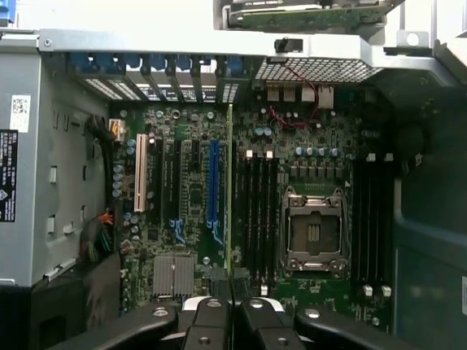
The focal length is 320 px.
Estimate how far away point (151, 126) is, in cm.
36.8
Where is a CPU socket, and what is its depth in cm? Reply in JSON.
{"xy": [312, 219], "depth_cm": 36.2}
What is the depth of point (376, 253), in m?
0.361
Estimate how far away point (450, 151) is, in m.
0.281
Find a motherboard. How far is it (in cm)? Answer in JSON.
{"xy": [268, 185], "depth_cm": 36.4}
